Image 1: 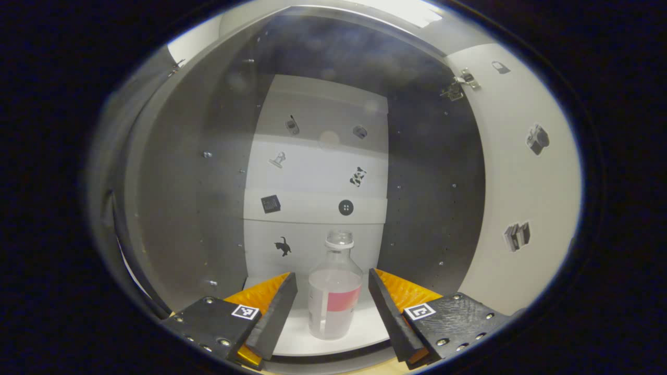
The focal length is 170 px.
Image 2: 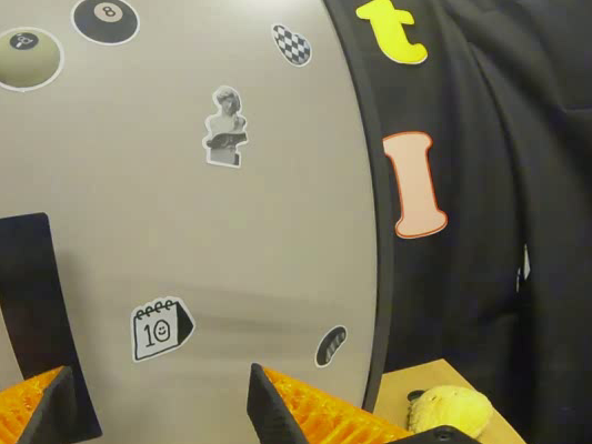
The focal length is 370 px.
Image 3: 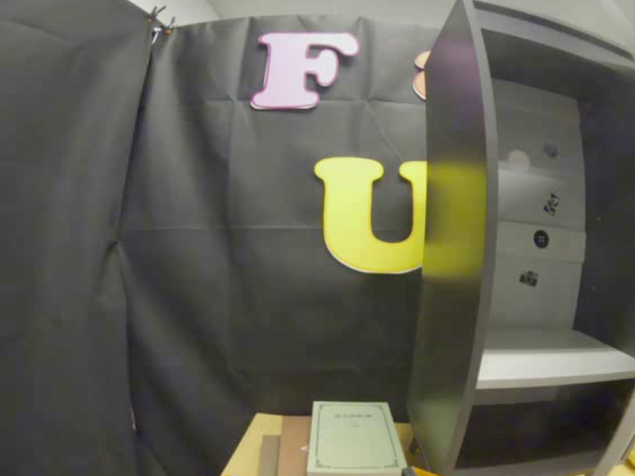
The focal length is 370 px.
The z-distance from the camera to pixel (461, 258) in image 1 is 19.8cm.
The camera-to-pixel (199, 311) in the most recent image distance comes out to 88.5cm.
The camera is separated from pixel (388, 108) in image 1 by 43.7cm.
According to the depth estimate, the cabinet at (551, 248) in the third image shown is 68.4cm from the camera.
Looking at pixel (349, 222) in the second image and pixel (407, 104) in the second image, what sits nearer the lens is pixel (349, 222) in the second image.
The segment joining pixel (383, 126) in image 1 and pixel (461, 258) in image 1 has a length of 42.6cm.
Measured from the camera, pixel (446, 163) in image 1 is 26.0cm away.
